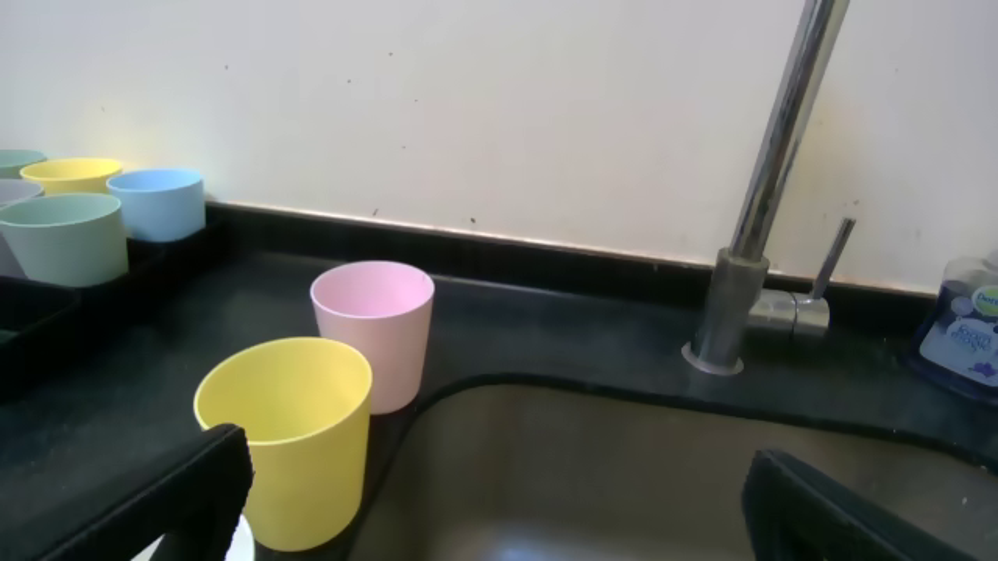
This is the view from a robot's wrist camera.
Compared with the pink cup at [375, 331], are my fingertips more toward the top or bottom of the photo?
bottom
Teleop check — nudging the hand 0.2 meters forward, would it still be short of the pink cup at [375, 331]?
nope
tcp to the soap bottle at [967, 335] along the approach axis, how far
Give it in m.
0.233 meters
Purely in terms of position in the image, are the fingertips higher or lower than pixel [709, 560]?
higher
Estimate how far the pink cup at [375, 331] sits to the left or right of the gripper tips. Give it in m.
left by 0.078 meters
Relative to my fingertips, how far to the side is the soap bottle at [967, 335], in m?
right by 0.318 meters
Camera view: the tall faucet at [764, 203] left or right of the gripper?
right
